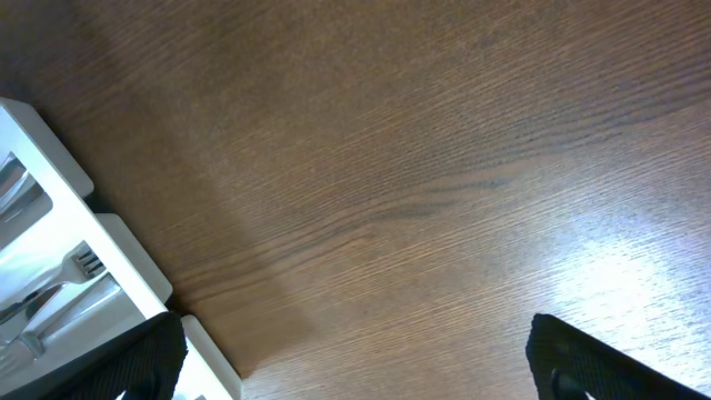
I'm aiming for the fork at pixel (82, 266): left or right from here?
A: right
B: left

B

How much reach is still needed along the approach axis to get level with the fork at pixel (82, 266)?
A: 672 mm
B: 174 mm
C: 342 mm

B

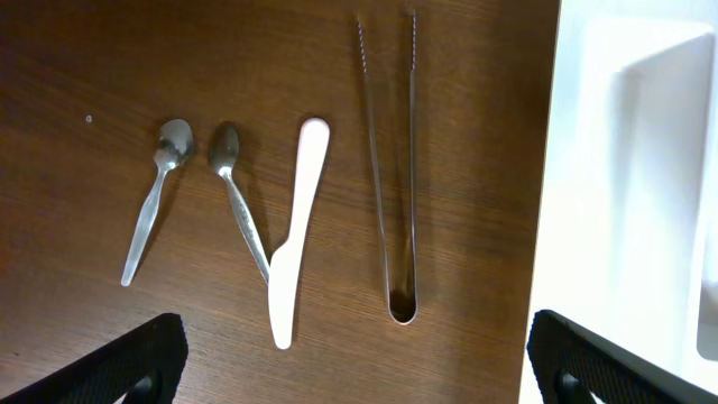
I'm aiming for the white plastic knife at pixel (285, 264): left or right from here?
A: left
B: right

A

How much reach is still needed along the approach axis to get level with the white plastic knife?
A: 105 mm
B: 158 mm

B

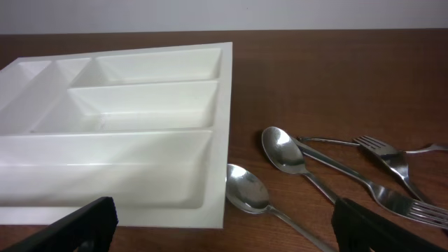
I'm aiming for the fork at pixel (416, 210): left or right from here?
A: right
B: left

A

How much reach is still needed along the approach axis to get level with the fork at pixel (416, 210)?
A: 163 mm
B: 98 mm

B

